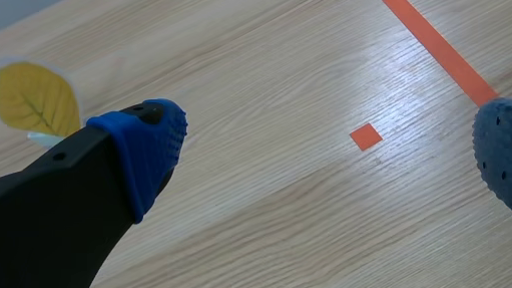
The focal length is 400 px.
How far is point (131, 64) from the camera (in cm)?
43.8
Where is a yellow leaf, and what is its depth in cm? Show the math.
Pixel: (36, 101)
Edge pixels: (33, 130), (44, 67)
Apparent size = √((44 - 33)² + (130 - 67)²) = 64 px
Physical size ≈ 5.8 cm
Depth = focal length × physical size / apparent size = 400 × 5.8 / 64 = 36.2 cm
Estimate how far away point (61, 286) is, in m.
0.07
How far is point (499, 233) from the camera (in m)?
0.27
